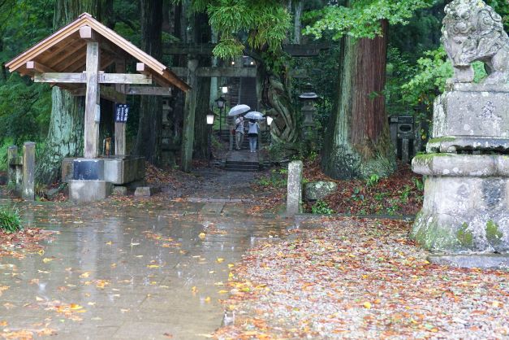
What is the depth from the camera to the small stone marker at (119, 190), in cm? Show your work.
Edge pixels: (112, 190), (127, 190)
Real size parallel to the image plane: about 35.8 cm
Size in the image = 127 - 112 = 15 px
Focal length: about 630 px
Distance from the camera = focal length * real size / size in the image = 630 * 35.8 / 15 = 1503.6 cm
